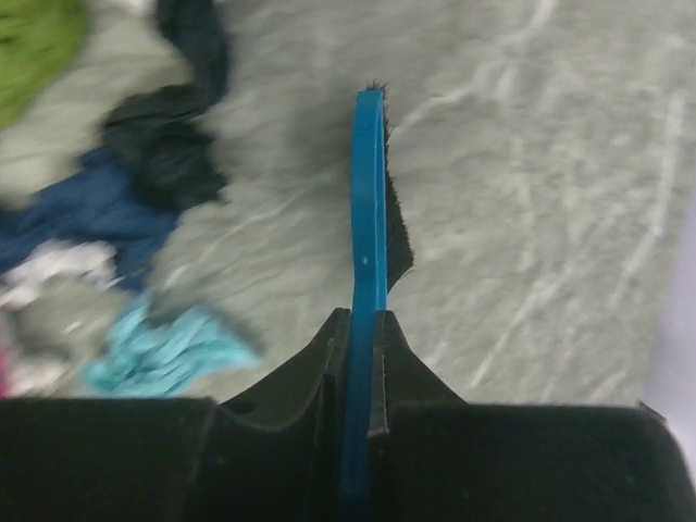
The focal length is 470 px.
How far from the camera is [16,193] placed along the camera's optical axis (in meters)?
0.166

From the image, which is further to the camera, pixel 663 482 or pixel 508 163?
pixel 508 163

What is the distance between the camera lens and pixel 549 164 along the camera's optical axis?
0.846 feet

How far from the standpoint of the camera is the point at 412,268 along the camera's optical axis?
0.806 feet

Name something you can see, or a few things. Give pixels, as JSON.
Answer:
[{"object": "brush", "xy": [369, 207]}]

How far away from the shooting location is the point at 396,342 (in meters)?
0.111

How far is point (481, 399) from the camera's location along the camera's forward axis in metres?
0.311

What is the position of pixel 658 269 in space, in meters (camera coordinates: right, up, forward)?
(0.237, -0.006, 0.342)

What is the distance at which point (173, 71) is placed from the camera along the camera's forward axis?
0.170 meters

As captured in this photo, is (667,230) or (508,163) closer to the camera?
(508,163)

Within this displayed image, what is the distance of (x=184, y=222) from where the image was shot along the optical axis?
0.628 feet

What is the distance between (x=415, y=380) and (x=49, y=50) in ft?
0.478

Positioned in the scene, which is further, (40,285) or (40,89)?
(40,285)

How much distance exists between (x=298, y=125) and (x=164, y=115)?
0.171ft

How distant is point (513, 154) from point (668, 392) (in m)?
0.321

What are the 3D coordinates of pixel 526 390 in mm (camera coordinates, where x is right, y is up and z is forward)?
(129, -93, 330)

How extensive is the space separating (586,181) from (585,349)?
0.136m

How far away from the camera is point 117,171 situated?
16.1cm
